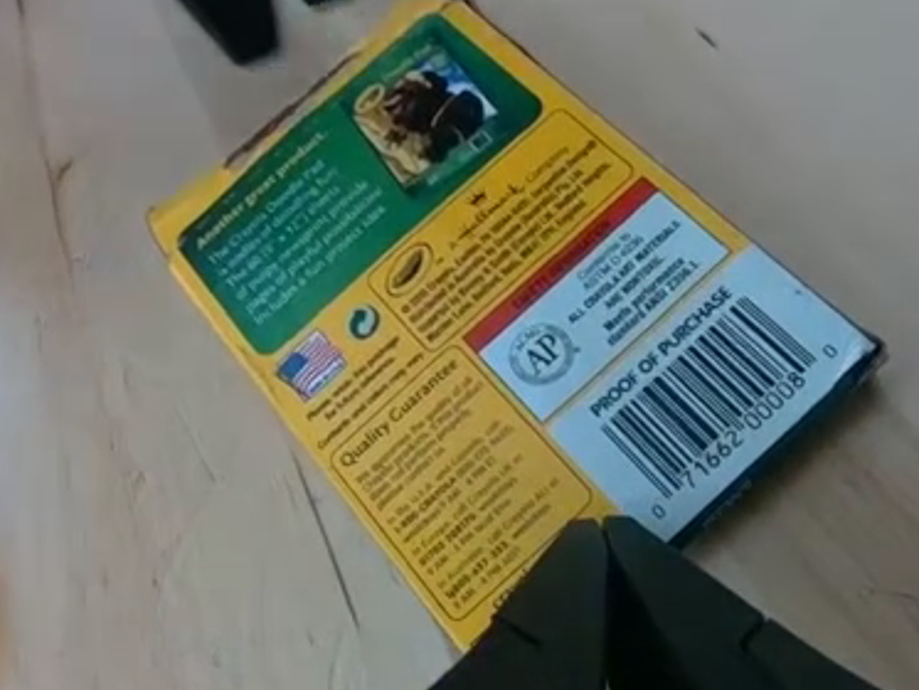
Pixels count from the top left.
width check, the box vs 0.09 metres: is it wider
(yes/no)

no

